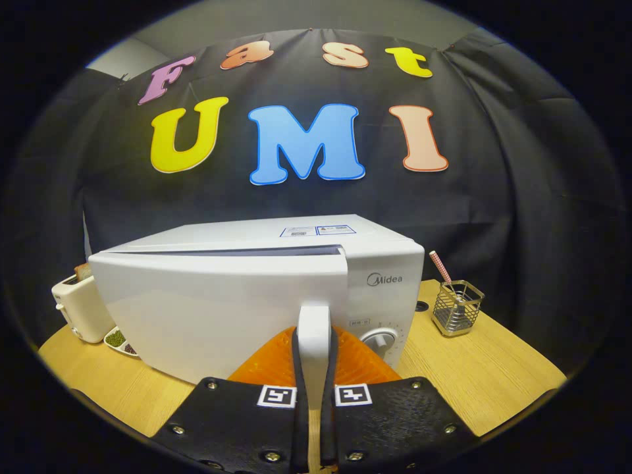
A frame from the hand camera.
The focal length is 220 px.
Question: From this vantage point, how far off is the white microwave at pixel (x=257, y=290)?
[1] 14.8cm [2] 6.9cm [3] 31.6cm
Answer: [1] 14.8cm

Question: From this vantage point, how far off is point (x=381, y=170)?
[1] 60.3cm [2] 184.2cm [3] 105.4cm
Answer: [1] 60.3cm

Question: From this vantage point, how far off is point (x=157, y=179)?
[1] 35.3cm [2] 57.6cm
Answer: [2] 57.6cm

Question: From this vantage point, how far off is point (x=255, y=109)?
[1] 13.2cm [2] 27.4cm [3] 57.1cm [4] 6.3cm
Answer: [3] 57.1cm

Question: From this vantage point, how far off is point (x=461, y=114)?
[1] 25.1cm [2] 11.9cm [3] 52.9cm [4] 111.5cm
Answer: [3] 52.9cm

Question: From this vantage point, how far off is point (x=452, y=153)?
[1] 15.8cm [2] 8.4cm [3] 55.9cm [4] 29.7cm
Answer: [3] 55.9cm

